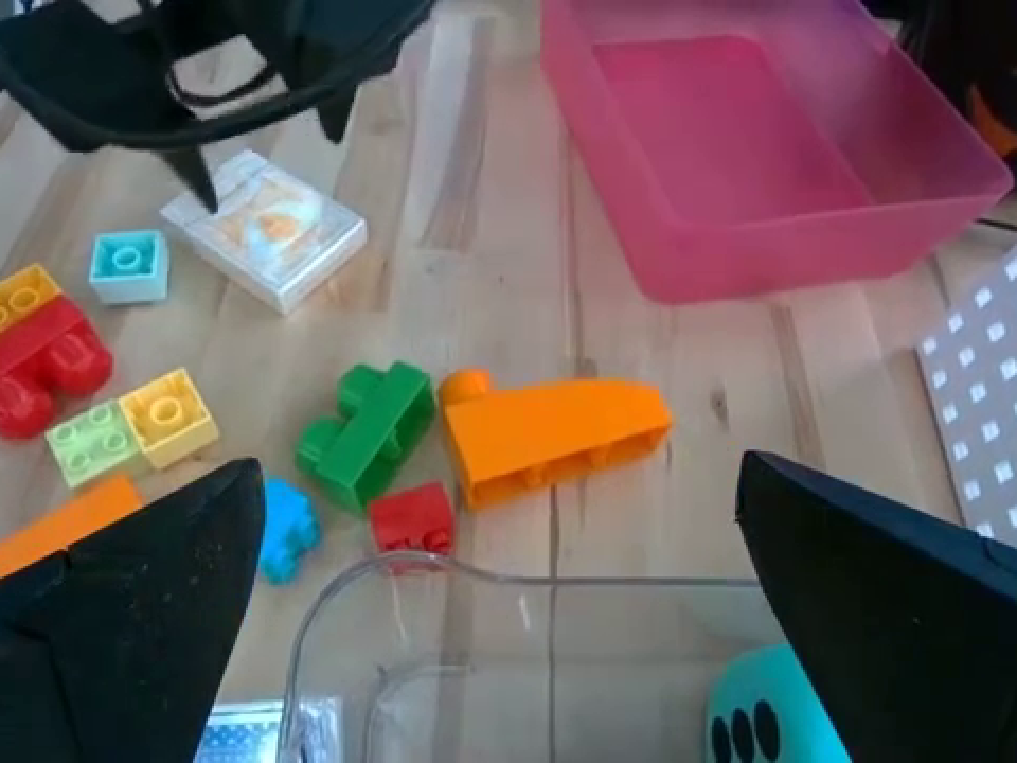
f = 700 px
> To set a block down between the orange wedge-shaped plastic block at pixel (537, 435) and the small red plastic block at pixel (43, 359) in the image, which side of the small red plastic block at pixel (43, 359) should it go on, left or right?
right
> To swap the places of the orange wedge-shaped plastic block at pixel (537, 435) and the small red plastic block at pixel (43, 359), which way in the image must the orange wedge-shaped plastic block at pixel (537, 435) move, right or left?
left
